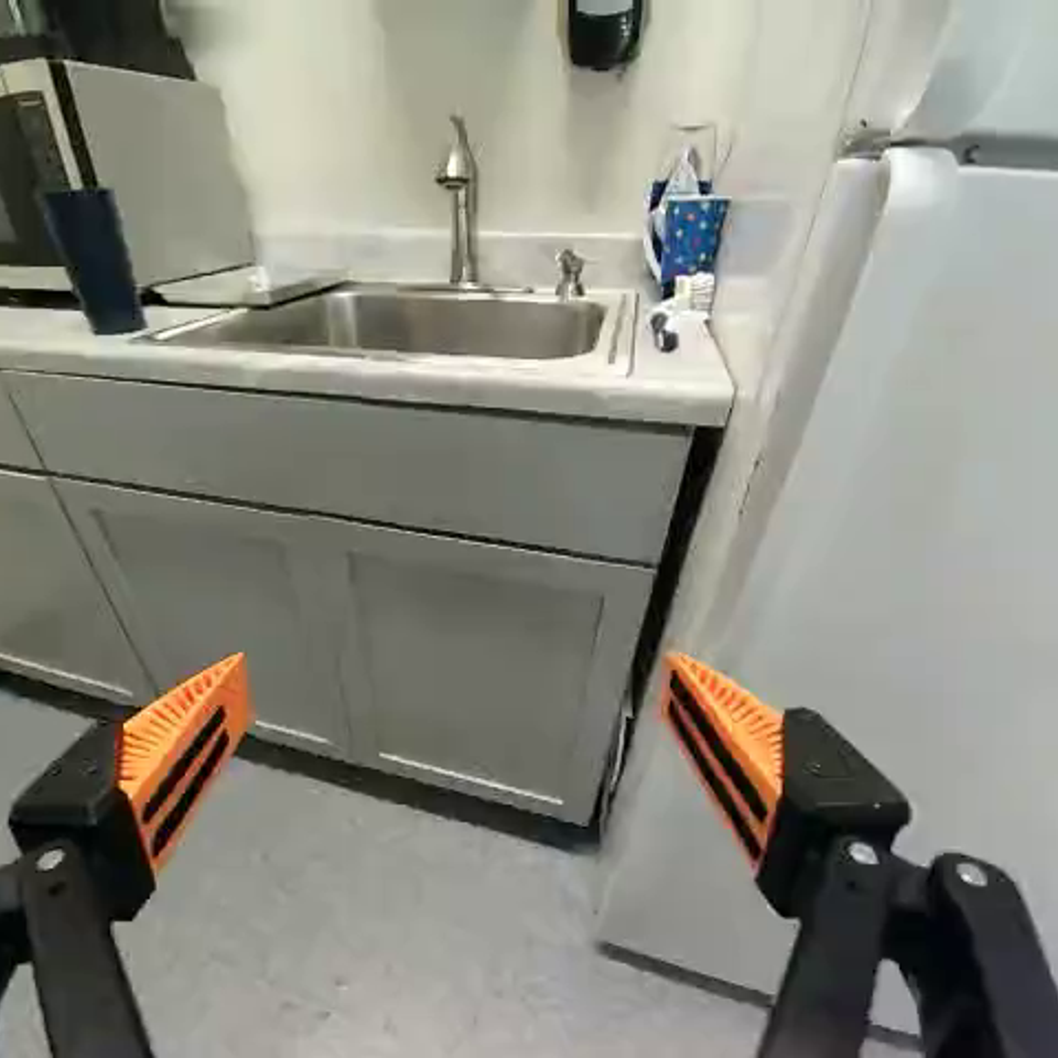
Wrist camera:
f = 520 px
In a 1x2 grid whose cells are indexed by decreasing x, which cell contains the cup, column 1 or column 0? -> column 1
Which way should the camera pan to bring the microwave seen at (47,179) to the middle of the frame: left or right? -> left
